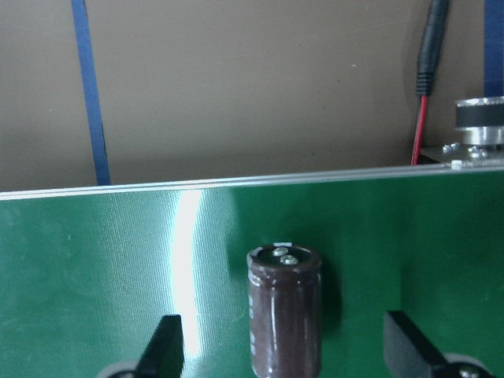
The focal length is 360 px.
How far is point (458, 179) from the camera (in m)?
0.15
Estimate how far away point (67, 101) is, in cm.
24.7
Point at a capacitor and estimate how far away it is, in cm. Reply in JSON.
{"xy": [285, 315], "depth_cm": 14.8}
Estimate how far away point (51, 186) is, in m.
0.26
